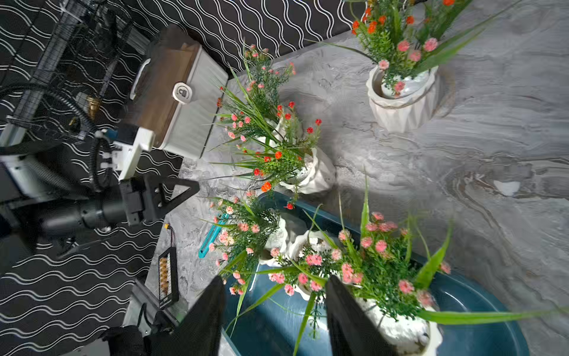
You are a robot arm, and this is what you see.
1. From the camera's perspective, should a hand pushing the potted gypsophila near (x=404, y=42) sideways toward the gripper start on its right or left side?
right
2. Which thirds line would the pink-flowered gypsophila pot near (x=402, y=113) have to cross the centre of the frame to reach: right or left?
left
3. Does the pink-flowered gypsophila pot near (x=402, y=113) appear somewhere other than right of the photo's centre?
no
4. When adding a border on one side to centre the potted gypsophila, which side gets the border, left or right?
right
